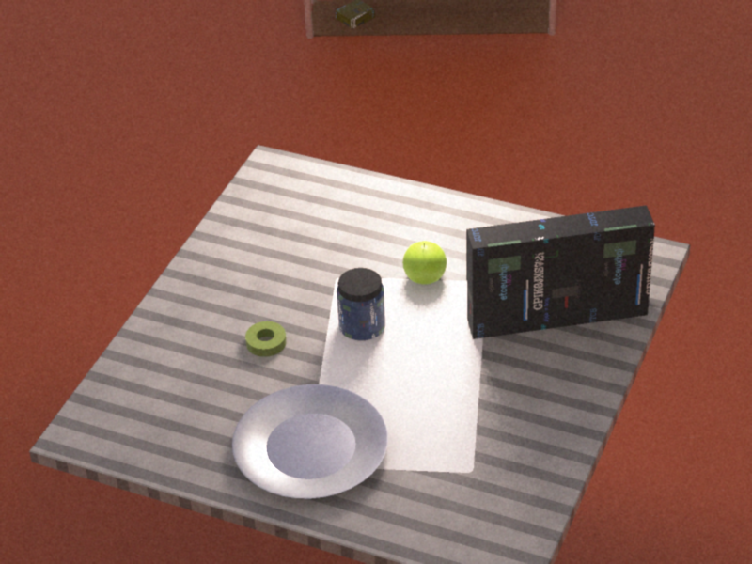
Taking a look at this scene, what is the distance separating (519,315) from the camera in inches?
125.70

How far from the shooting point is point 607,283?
3176mm

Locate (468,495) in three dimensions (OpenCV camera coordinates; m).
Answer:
(0.147, 0.340, 2.947)

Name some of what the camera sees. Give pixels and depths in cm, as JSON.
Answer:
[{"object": "plate", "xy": [310, 441], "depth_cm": 304.3}, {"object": "box", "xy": [558, 272], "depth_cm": 314.1}]

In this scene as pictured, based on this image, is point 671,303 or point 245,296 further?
point 671,303

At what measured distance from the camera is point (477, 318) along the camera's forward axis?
318.1cm

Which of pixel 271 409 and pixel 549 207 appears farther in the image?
pixel 549 207

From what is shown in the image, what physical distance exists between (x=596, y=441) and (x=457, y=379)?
0.883ft

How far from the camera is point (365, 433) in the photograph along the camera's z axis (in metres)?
3.04

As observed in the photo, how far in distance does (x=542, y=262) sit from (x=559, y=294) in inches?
3.33

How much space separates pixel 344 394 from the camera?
3.10 m

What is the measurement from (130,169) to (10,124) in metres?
0.40

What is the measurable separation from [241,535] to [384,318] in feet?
2.70

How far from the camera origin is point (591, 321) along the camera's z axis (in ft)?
10.60

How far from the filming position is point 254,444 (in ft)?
9.96

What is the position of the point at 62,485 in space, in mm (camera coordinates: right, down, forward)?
(-670, 435, 3958)

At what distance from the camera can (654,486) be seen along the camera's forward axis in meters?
3.89

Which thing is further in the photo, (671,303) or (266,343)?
(671,303)
